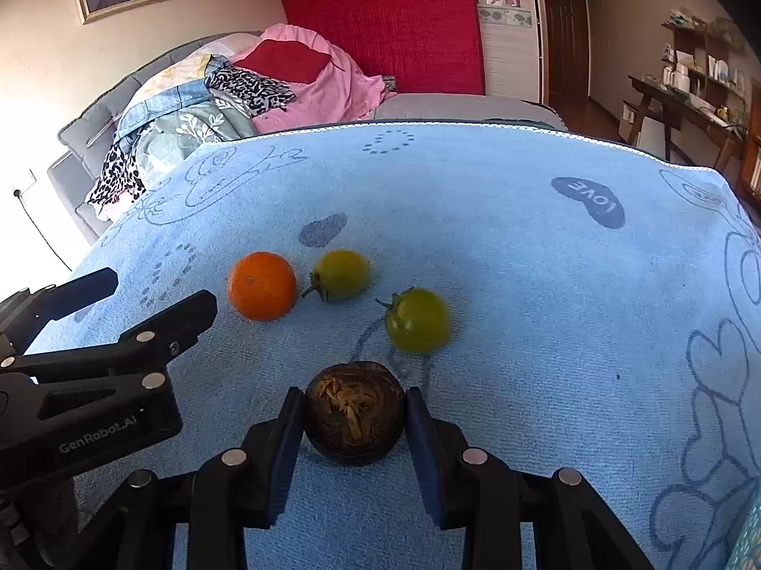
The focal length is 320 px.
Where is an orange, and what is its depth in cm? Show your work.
Location: (263, 283)
Edge pixels: (227, 286), (296, 286)
Size in pixels = 296 - 227 = 69 px
Physical size ≈ 3.9 cm
Depth = focal length * physical size / size in pixels = 320 * 3.9 / 69 = 18.1 cm
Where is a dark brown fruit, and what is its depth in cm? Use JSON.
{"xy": [353, 402], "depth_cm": 10.8}
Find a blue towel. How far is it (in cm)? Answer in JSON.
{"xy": [604, 278], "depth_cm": 15.0}
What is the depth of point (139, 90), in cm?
86.9
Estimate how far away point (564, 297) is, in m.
0.151
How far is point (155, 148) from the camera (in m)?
0.757
